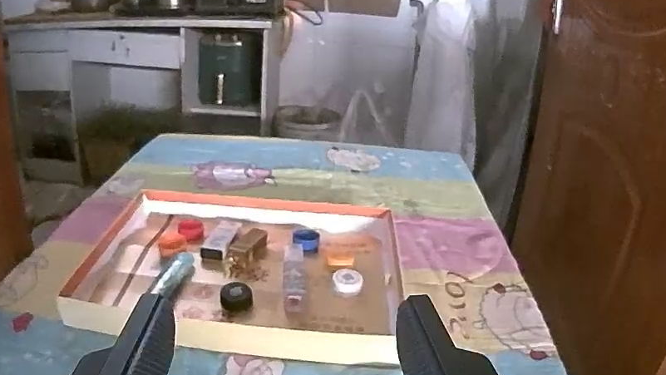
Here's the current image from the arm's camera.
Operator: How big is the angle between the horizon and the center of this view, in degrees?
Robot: Approximately 25°
